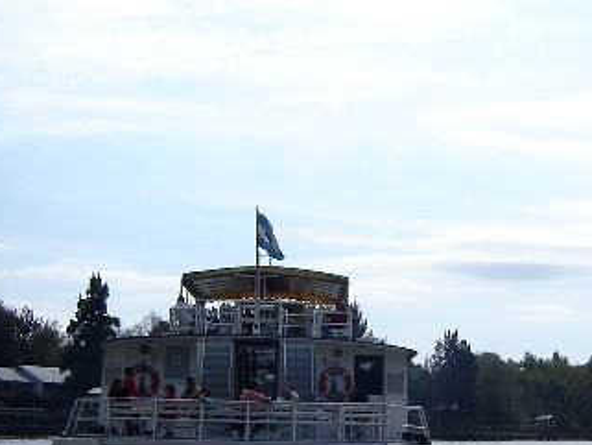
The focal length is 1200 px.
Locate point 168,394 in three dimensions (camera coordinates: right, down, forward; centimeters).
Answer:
(-240, 324, 2267)

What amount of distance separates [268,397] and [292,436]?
3086 millimetres

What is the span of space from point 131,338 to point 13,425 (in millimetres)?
44951

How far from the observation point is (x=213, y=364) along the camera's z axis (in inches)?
927

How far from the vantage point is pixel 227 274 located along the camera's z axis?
27940 millimetres

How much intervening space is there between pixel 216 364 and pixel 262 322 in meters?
1.86

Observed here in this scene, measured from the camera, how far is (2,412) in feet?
212

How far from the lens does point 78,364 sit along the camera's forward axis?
3020 inches

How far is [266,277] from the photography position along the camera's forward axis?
2863 centimetres

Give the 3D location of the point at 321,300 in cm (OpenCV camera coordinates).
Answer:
(64, 193, 2985)

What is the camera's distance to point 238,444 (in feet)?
62.3

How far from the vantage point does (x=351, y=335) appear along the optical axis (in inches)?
985

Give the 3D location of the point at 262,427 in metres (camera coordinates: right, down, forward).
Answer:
(-0.59, 3.61, 21.00)

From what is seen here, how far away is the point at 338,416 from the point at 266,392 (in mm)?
4195

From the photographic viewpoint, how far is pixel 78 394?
239 feet

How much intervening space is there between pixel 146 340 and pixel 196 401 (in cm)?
393

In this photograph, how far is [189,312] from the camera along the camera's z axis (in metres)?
26.1
